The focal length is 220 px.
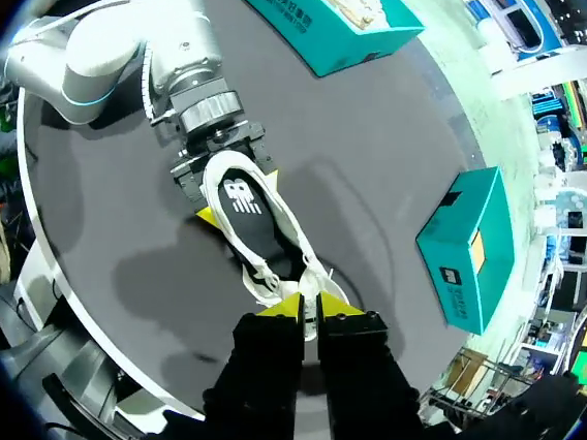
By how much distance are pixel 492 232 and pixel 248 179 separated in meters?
0.74

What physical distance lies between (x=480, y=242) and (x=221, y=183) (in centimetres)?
78.6

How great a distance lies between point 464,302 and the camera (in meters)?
0.39

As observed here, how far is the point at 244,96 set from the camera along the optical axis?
0.32m

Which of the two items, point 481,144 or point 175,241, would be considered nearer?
point 175,241

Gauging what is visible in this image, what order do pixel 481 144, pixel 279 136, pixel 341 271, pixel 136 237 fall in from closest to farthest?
pixel 136 237, pixel 279 136, pixel 341 271, pixel 481 144

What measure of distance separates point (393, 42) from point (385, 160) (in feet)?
0.93

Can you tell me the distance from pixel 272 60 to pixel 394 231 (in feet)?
1.38

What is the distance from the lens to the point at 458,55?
60.47 inches

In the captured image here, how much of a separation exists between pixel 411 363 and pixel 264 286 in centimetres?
51.4

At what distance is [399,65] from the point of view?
0.43 m

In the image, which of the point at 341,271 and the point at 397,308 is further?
the point at 397,308

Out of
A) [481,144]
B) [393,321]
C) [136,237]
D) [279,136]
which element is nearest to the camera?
[136,237]

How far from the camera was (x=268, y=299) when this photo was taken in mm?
331

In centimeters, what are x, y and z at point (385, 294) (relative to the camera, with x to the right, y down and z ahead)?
(19.3, 16.0, 41.5)

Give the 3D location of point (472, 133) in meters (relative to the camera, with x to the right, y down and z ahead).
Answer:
(2.078, -1.008, 1.776)

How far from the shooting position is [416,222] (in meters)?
0.44

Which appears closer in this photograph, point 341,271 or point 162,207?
point 162,207

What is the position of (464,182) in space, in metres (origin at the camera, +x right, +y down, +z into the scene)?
(0.454, -0.099, 0.448)

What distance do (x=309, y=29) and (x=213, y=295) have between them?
0.48 metres

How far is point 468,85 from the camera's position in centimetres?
164.3

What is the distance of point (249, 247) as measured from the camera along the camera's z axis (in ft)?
0.96

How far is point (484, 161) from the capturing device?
1851 millimetres
